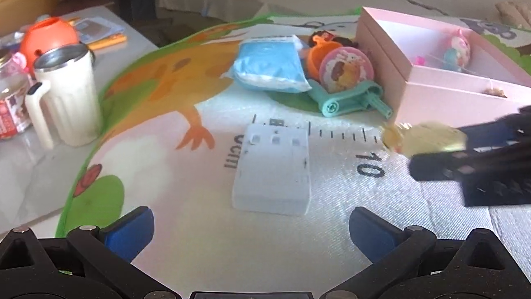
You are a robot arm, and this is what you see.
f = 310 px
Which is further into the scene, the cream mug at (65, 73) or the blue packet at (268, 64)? cream mug
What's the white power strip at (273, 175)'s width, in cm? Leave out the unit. 5.3
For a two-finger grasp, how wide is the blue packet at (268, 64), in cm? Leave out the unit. 6.6
